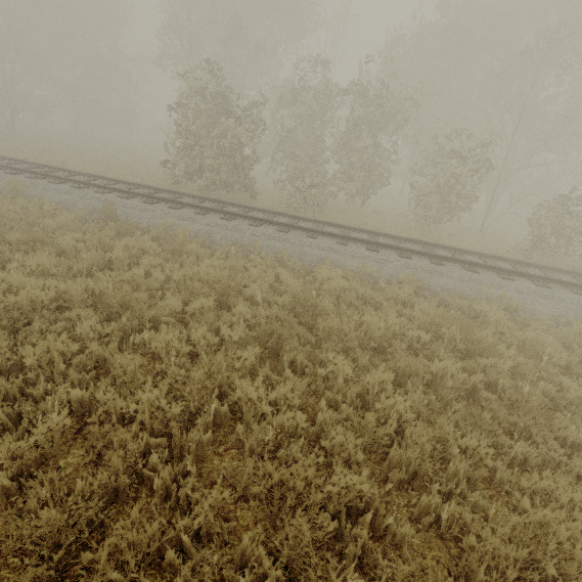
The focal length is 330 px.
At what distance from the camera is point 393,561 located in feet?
9.86

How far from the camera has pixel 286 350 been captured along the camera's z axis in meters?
5.45

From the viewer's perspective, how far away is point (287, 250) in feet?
31.6

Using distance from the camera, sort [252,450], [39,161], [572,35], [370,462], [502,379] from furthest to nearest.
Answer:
[39,161] → [572,35] → [502,379] → [370,462] → [252,450]

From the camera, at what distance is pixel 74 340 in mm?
5327

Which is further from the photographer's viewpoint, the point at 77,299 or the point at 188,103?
the point at 188,103

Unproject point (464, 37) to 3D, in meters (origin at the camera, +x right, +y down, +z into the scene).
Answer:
(10.48, -15.33, 19.40)

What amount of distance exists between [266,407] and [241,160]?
1307 centimetres

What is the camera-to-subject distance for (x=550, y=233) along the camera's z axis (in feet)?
45.6

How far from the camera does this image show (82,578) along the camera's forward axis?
2.46 meters

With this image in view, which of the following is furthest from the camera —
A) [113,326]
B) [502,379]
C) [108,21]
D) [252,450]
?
[108,21]

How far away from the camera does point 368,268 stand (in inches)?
355

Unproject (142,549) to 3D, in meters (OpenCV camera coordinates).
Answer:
(-1.20, 2.08, 2.69)

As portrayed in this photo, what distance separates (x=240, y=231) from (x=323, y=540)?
865 cm

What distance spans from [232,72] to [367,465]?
24.3m

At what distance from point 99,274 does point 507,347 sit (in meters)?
9.02

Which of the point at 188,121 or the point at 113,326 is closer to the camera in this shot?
the point at 113,326

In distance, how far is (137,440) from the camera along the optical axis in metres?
3.41

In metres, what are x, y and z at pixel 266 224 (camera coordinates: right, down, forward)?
(-0.86, -2.33, 11.31)

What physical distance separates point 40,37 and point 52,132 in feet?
26.9

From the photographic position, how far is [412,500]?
3789 millimetres

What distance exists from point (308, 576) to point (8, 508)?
263cm

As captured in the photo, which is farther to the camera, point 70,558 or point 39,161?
point 39,161
